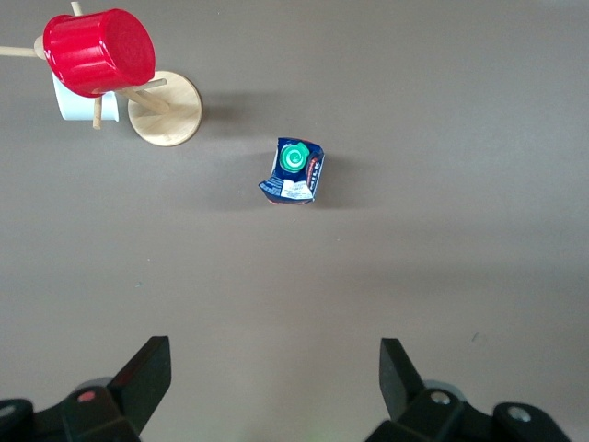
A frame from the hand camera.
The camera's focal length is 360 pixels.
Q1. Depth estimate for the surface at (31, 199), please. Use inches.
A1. It's about 25.1 inches away.

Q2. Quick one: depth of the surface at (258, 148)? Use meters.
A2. Close to 0.618 meters.

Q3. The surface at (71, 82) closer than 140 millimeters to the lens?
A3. no

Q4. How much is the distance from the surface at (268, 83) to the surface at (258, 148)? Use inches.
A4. 4.4 inches

